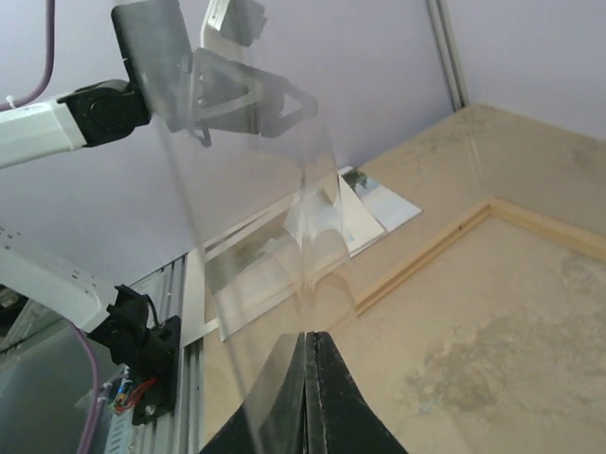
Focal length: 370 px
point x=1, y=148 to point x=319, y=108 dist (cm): 56.4
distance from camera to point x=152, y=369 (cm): 58.9
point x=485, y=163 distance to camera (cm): 63.8
